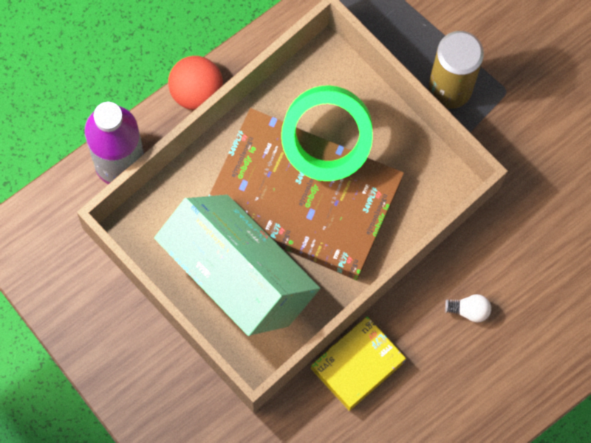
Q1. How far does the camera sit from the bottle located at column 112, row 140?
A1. 2.17 m from the camera.

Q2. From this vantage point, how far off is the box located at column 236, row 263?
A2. The camera is 2.14 m from the box located at column 236, row 263.

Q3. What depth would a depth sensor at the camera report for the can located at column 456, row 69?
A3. About 2.21 m from the camera.

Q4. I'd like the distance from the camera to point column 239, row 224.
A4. The camera is 2.21 m from point column 239, row 224.

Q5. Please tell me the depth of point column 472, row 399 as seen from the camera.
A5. Approximately 2.25 m.

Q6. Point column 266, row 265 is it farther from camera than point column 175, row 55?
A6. no

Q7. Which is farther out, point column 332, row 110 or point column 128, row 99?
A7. Probably point column 128, row 99.

